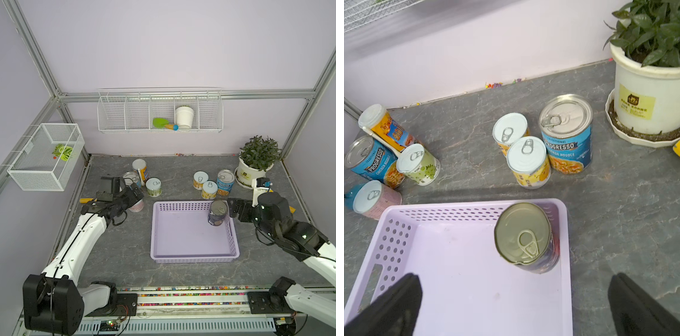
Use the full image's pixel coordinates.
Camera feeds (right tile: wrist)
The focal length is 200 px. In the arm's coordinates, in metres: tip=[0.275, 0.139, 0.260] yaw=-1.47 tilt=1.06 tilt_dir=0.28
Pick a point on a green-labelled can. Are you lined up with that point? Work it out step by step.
Green-labelled can: at (419, 165)
Spot straight below the gripper: (564, 302)
Offset right in the image ≈ -0.278 m
Offset up in the image ≈ 0.240 m
Image right, in the arm's axes = (cos(yaw), sin(yaw)) = (cos(-1.47), sin(-1.47)) = (0.101, -0.995)
Image up, in the arm's axes = (-sin(yaw), cos(yaw)) = (0.995, 0.101)
Move = offset right × image right + offset up × image up = -0.278 × (0.101, -0.995) + 0.240 × (0.995, 0.101) = (0.211, 0.301) m
Target = tip + move = (0.275, 0.139) + (0.211, 0.301) = (0.486, 0.440) m
Length of the move = √(0.211² + 0.301²) = 0.368 m
Lined up (within 0.02 m)? 0.368 ≥ 0.02, so no
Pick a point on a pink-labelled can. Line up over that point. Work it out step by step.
Pink-labelled can: at (377, 198)
Spot straight below the gripper: (564, 302)
Offset right in the image ≈ -0.365 m
Offset up in the image ≈ 0.173 m
Image right, in the arm's axes = (cos(yaw), sin(yaw)) = (cos(-1.47), sin(-1.47)) = (0.101, -0.995)
Image up, in the arm's axes = (-sin(yaw), cos(yaw)) = (0.995, 0.101)
Move = offset right × image right + offset up × image up = -0.365 × (0.101, -0.995) + 0.173 × (0.995, 0.101) = (0.135, 0.381) m
Target = tip + move = (0.275, 0.139) + (0.135, 0.381) = (0.410, 0.520) m
Length of the move = √(0.135² + 0.381²) = 0.404 m
Lined up before the move (within 0.02 m)? 0.404 ≥ 0.02, so no
